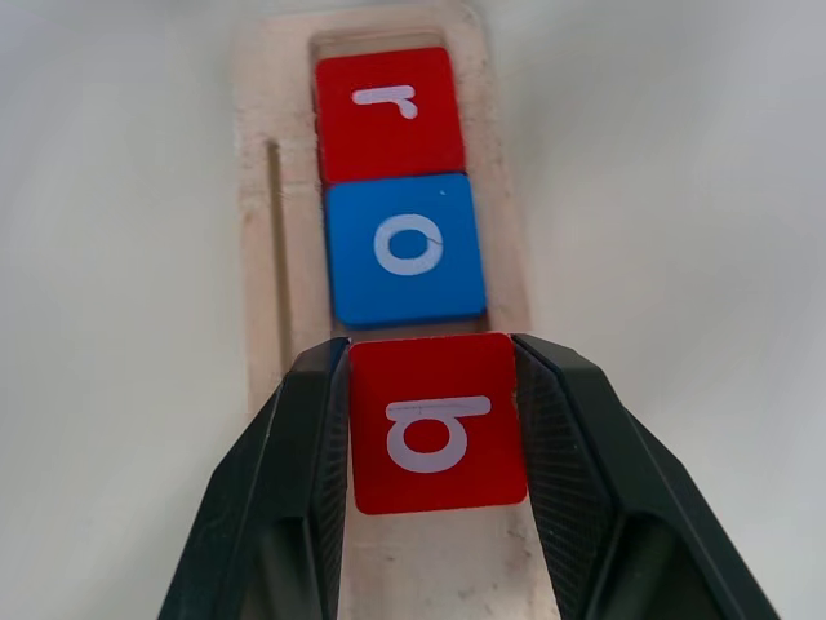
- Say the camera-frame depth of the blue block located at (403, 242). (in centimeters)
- about 11.0 cm
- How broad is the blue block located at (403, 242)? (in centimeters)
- about 3.2 cm
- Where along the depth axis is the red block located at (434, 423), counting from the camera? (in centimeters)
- about 9.5 cm
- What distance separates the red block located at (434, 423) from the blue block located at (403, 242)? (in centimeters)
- about 3.9 cm
